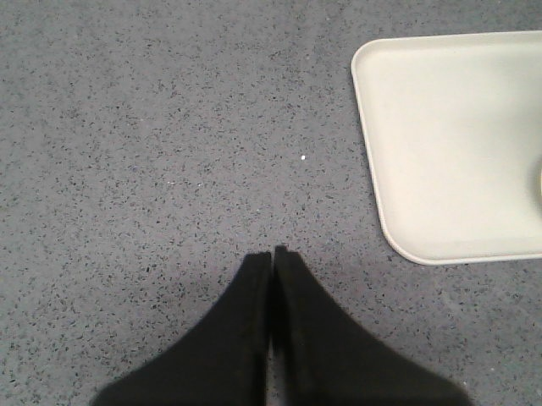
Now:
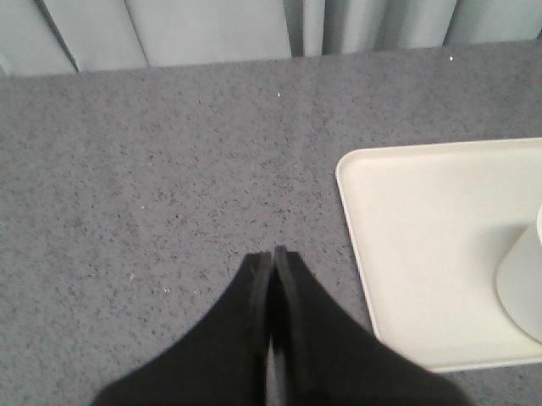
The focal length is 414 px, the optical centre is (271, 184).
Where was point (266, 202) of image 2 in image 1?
[274, 97]
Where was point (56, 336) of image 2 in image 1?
[59, 224]
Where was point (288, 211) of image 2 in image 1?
[297, 106]
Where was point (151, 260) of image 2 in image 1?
[153, 153]
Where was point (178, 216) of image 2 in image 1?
[180, 110]
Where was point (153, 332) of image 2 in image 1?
[158, 222]
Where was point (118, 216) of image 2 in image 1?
[117, 107]
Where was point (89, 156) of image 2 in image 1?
[82, 44]
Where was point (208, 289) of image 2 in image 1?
[213, 183]
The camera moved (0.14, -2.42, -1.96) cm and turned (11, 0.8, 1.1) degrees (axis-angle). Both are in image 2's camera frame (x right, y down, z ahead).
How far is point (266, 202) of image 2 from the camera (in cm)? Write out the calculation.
Match in image 1: (274, 97)
Lens distortion: small
With the camera's turn undone = (274, 97) rotated by (-11, -0.8, -1.1) degrees = (267, 178)
Shift in y = 178 - 202 = -24 px
Pixels from centre = 178 - 184 = -6 px
Depth = (focal length · move down - pixels from centre · move ahead) / shift = (414 · (-2.42) - (-6) · (-1.96)) / (-24) = (-1001.88 - 11.76) / (-24) = -1013.64 / (-24) = 42.2 cm
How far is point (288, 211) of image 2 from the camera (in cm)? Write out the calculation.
Match in image 1: (297, 106)
Lens distortion: small
With the camera's turn undone = (297, 106) rotated by (-11, -0.8, -1.1) degrees = (290, 186)
Shift in y = 186 - 211 = -25 px
Pixels from centre = 186 - 184 = 2 px
Depth = (focal length · move down - pixels from centre · move ahead) / shift = (414 · (-2.42) - 2 · (-1.96)) / (-25) = (-1001.88 - (-3.92)) / (-25) = -997.96 / (-25) = 39.9 cm
